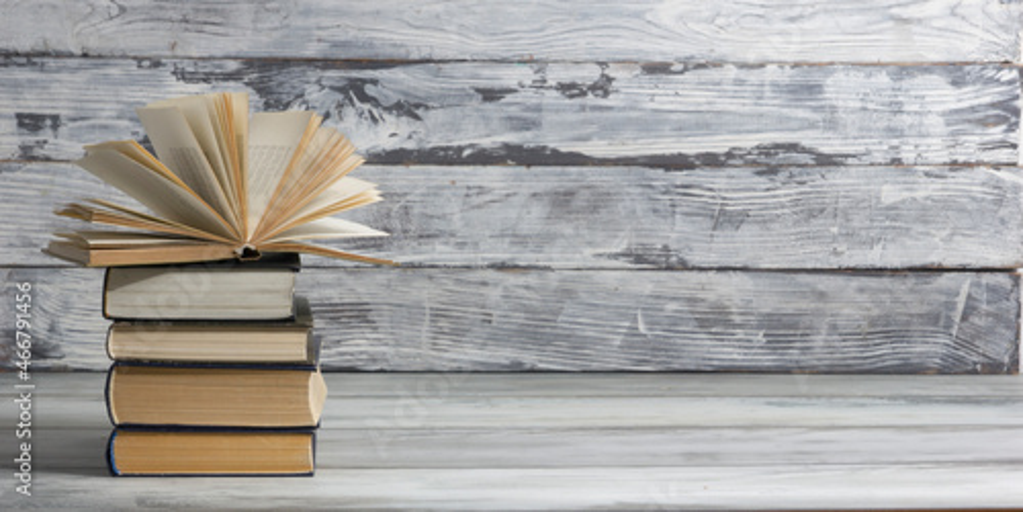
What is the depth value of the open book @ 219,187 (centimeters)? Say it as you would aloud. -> Eighty-eight centimetres
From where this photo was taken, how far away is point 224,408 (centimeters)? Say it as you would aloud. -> Eighty-nine centimetres
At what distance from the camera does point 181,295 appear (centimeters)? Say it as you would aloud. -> Eighty-nine centimetres
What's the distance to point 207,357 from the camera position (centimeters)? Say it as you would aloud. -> Eighty-nine centimetres
